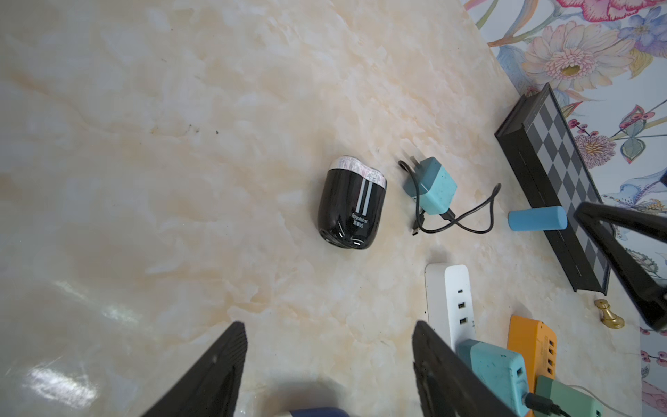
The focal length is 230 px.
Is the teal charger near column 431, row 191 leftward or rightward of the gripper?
right
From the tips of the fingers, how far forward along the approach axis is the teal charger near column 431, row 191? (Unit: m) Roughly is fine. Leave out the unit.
0.15
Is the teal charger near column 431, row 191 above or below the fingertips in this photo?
above
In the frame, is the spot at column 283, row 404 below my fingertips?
yes
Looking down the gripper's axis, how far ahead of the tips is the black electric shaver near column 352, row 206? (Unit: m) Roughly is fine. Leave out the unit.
0.10
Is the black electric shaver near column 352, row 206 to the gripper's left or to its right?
right
